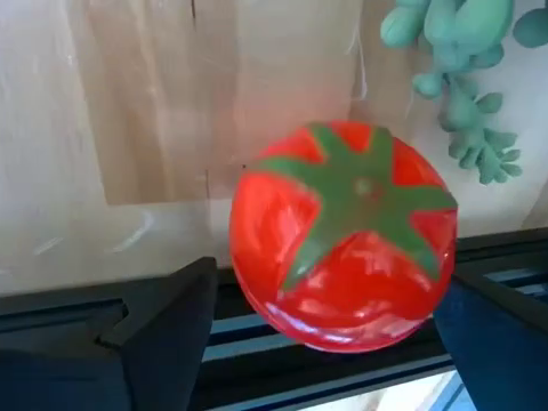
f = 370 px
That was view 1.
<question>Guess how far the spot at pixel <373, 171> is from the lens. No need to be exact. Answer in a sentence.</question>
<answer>The distance from the camera to the spot at pixel <373, 171> is 81 millimetres.</answer>
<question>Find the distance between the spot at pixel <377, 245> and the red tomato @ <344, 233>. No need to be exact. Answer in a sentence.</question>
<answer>A string stretched from the spot at pixel <377, 245> to the red tomato @ <344, 233> would measure 7 millimetres.</answer>
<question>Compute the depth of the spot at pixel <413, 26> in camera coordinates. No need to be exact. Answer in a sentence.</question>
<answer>The camera sees the spot at pixel <413, 26> at a depth of 75 millimetres.</answer>
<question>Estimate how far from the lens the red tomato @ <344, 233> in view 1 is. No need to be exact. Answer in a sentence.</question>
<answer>The red tomato @ <344, 233> in view 1 appears at a camera distance of 74 millimetres.</answer>
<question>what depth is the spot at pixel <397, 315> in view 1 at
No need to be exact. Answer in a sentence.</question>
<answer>The spot at pixel <397, 315> in view 1 appears at a camera distance of 78 millimetres.</answer>
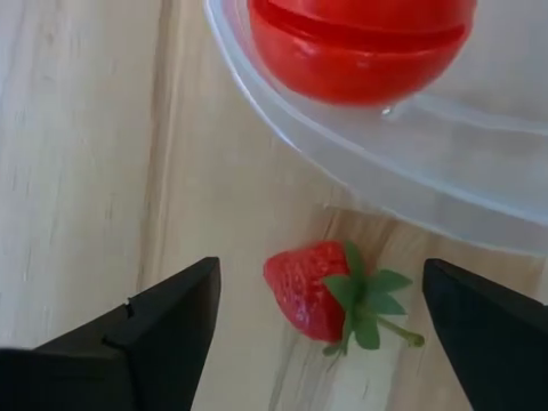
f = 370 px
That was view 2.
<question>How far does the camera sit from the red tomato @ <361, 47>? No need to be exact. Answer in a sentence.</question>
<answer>The red tomato @ <361, 47> is at a depth of 89 millimetres.</answer>
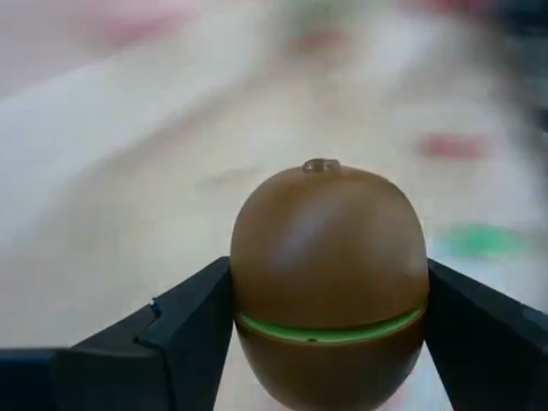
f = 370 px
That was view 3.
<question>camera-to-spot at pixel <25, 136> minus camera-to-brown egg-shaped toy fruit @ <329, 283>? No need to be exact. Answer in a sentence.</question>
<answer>The range offset of the spot at pixel <25, 136> beyond the brown egg-shaped toy fruit @ <329, 283> is 124 millimetres.</answer>
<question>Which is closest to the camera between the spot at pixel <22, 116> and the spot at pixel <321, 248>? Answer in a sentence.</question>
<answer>Of the spot at pixel <321, 248> and the spot at pixel <22, 116>, the one nearer the lens is the spot at pixel <321, 248>.</answer>
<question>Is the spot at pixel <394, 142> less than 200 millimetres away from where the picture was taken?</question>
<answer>nope</answer>
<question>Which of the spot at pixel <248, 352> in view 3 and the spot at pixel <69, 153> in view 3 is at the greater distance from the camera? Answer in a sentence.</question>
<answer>Looking at the spot at pixel <248, 352> in view 3 and the spot at pixel <69, 153> in view 3, the one further back is the spot at pixel <69, 153> in view 3.</answer>
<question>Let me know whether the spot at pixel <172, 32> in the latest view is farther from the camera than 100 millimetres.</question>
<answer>yep</answer>
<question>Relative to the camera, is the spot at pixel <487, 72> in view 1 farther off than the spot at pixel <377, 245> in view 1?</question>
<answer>yep</answer>
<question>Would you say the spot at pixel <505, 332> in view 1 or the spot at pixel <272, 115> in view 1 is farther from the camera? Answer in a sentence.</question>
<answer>Given the spot at pixel <505, 332> in view 1 and the spot at pixel <272, 115> in view 1, the farther one from the lens is the spot at pixel <272, 115> in view 1.</answer>
